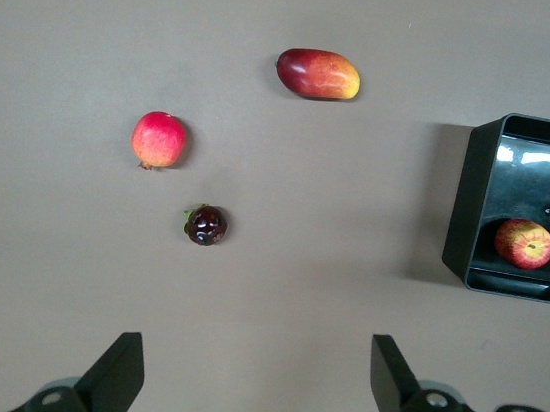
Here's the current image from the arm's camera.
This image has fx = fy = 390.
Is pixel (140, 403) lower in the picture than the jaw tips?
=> yes
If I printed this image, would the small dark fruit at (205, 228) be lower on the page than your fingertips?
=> no
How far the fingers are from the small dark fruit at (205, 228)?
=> 16.6 in
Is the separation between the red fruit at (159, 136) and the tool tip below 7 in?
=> no
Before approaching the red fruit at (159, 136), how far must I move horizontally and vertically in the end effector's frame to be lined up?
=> left: 6.3 in, up: 5.1 in
